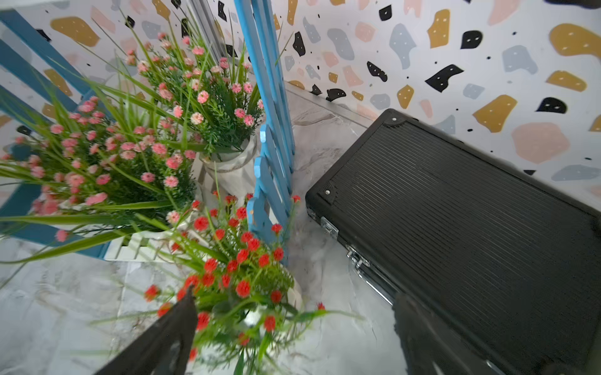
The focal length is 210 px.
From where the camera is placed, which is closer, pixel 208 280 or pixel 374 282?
pixel 208 280

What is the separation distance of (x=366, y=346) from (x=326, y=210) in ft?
0.51

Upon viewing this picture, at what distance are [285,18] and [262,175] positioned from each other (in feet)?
1.19

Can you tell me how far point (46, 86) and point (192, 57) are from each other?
0.625 ft

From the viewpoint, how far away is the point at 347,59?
380 millimetres

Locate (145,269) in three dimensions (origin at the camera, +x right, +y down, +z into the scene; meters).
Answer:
(-0.233, 0.121, 0.326)

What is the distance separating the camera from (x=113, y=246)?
32.9cm

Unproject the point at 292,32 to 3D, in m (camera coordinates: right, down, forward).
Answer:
(-0.007, -0.284, 0.415)

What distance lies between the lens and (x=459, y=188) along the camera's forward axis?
25.9cm

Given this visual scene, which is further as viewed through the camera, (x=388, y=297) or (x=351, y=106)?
(x=351, y=106)

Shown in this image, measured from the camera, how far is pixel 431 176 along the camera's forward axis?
0.889ft

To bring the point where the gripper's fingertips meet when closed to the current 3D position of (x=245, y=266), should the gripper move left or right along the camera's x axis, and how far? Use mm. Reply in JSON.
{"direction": "left", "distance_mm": 38}

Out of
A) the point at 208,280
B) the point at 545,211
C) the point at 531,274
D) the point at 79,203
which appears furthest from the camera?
the point at 545,211

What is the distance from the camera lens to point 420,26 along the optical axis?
27.9 cm

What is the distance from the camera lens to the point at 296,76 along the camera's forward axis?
489 mm

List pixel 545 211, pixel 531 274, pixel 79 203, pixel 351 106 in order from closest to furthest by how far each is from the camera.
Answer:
pixel 79 203 < pixel 531 274 < pixel 545 211 < pixel 351 106

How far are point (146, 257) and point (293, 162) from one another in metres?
0.27

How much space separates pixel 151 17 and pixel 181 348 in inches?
24.33

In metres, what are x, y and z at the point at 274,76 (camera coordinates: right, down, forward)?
(-0.023, -0.114, 0.233)

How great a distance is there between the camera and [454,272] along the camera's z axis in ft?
0.71

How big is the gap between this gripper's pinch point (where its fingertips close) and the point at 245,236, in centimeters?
7.4

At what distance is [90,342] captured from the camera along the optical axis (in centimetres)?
28.6

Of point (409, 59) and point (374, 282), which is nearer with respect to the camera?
point (374, 282)

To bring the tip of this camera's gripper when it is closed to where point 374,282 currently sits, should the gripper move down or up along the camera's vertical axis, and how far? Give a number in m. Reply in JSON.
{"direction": "down", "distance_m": 0.061}

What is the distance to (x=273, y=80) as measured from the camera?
227 mm

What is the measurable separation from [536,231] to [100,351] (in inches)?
21.35

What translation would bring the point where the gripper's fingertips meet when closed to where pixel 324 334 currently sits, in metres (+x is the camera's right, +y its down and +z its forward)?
(0.034, 0.119, 0.162)
